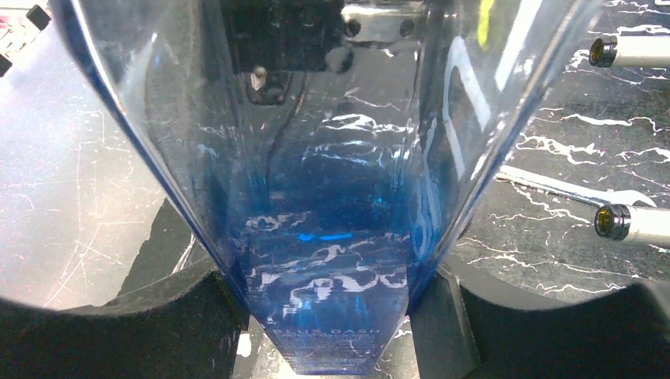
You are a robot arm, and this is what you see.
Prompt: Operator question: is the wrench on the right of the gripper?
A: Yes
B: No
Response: A: Yes

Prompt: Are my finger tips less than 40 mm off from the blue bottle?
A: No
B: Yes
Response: A: No

